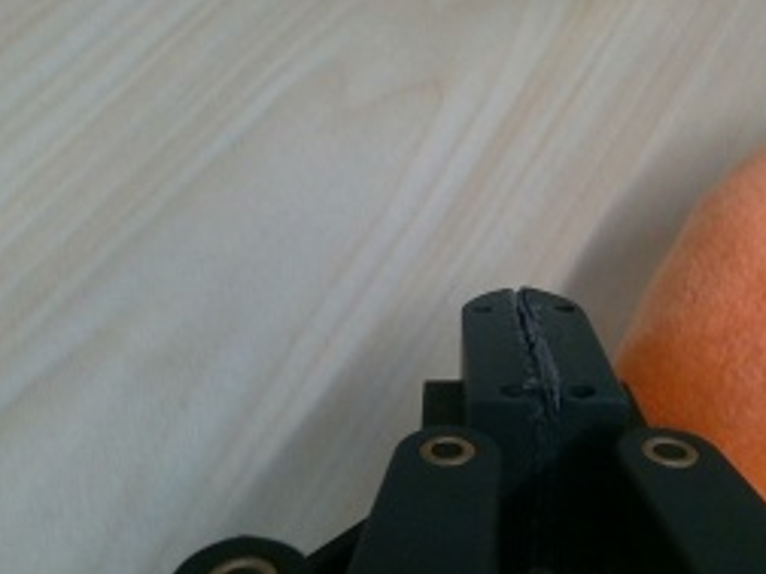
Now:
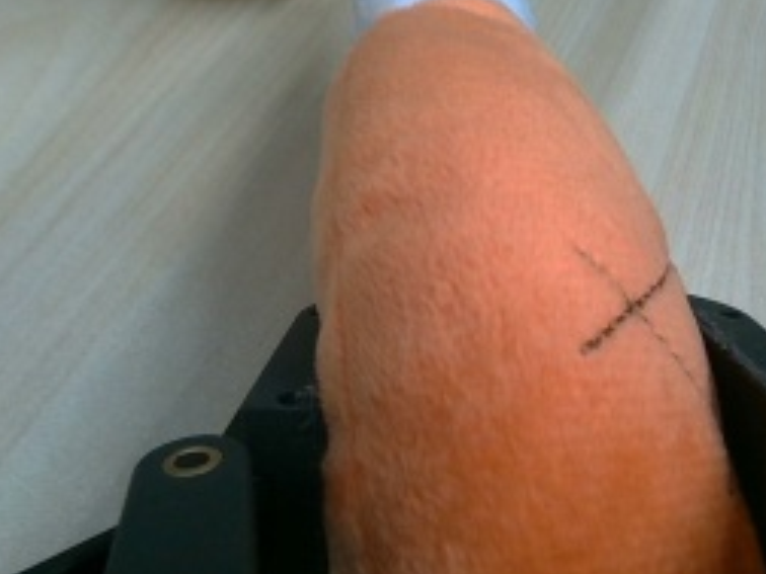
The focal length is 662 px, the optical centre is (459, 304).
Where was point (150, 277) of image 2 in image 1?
[618, 185]
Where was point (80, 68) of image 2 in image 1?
[545, 17]
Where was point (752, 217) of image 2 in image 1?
out of view
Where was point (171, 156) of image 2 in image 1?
[619, 90]
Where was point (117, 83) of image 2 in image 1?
[572, 30]
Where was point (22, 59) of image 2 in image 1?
[504, 10]
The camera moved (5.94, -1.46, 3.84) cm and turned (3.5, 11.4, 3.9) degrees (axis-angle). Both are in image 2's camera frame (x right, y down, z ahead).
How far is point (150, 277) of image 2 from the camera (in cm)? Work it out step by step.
Match in image 1: (618, 185)
Lens distortion: small
Corrected for the turn = (618, 185) rotated by (-3.5, -11.4, -3.9) degrees = (476, 223)
Parallax in x = 476 - 150 = 326 px
Pixels from centre = 476 - 459 = 17 px
Depth = (focal length * move right - pixels from centre * move ahead) / parallax = (662 * 5.94 - 17 * 3.84) / 326 = (3932.28 - 65.28) / 326 = 3867 / 326 = 11.9 cm
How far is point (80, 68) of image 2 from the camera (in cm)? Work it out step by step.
Match in image 1: (545, 17)
Lens distortion: small
Corrected for the turn = (545, 17) rotated by (-3.5, -11.4, -3.9) degrees = (394, 64)
Parallax in x = 394 - 80 = 314 px
Pixels from centre = 394 - 459 = -65 px
Depth = (focal length * move right - pixels from centre * move ahead) / parallax = (662 * 5.94 - (-65) * 3.84) / 314 = (3932.28 - (-249.6)) / 314 = 4181.88 / 314 = 13.3 cm
